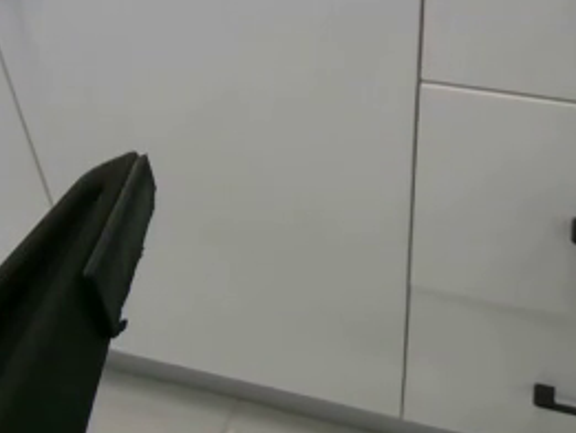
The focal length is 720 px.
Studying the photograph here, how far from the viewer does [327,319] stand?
2.348 feet

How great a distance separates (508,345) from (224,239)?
28.6 centimetres

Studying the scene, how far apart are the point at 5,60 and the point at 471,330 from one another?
1.584ft

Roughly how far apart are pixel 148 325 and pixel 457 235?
373 mm

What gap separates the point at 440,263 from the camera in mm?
629

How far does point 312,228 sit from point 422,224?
0.10 m

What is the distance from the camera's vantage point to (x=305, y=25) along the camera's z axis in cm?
55.1

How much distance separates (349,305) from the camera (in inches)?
27.34

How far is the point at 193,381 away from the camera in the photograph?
894 mm

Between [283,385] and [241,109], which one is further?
[283,385]

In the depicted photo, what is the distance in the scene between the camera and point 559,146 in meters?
0.53

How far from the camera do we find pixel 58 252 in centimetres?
11.0

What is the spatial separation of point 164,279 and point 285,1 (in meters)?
0.34

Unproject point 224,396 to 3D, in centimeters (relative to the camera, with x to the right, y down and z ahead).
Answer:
(-7.5, 22.0, 88.9)

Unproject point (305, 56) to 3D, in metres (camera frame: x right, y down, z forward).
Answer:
(0.015, -0.122, 0.564)

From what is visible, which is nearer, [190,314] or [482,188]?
[482,188]

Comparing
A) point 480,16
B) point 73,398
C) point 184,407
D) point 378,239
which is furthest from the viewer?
point 184,407

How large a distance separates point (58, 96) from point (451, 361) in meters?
0.44

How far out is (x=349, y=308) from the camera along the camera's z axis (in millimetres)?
696

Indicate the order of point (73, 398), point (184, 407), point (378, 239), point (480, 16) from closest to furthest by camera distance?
point (73, 398) → point (480, 16) → point (378, 239) → point (184, 407)

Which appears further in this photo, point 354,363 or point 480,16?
point 354,363

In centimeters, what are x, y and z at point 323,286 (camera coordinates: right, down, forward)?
(3.5, 6.8, 69.3)

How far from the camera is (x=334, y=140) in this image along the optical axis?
597mm
